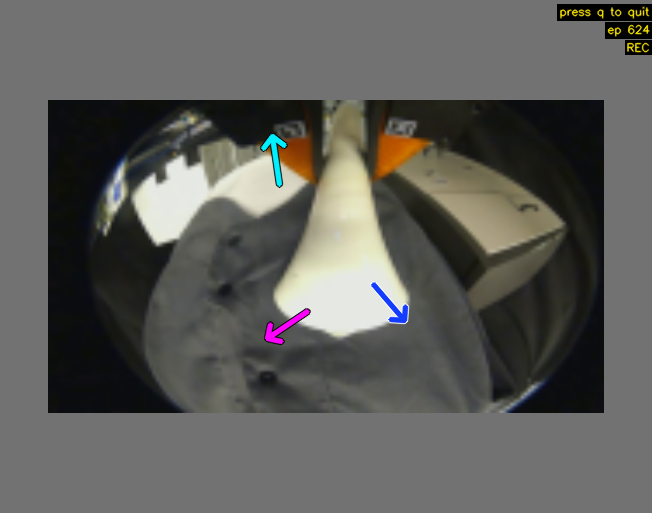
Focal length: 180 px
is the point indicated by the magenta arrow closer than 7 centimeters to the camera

no

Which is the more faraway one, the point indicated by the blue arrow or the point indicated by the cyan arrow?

the point indicated by the blue arrow

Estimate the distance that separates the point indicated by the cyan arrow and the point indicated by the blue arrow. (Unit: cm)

16.8 centimeters

